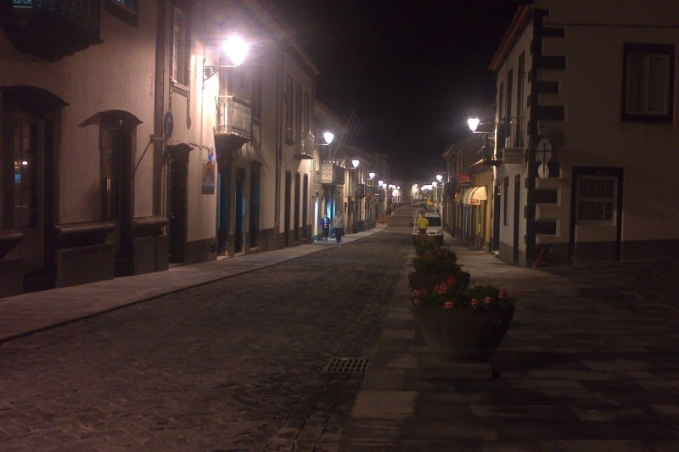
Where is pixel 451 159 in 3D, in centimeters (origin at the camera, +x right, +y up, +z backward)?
(1007, 597, -6619)

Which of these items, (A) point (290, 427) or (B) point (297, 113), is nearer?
(A) point (290, 427)

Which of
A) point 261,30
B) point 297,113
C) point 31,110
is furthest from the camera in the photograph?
point 297,113

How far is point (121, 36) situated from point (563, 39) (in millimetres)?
11936

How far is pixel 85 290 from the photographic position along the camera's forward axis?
14.3 m

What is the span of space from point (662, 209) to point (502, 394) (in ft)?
51.3

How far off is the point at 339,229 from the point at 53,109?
29.5 m

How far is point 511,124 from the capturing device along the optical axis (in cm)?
2455

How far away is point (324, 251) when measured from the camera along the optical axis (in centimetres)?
3319

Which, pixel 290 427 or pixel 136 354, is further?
pixel 136 354

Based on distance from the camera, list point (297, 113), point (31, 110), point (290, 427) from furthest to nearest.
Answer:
point (297, 113) → point (31, 110) → point (290, 427)

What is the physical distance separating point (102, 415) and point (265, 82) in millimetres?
25724

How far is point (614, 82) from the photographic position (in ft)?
66.9

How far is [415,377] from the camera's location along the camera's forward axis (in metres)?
7.62

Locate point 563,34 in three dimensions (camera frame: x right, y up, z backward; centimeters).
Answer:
(630, 538, -2059)

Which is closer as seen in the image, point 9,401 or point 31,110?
point 9,401

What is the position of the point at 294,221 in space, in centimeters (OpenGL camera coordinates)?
(-231, 22, -3797)

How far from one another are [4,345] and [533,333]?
7028 mm

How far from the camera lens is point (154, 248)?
18.6m

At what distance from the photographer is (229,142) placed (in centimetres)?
2444

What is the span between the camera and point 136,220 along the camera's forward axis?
57.1 feet

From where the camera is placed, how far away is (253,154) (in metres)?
29.0

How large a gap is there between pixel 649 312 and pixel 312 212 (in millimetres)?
31541
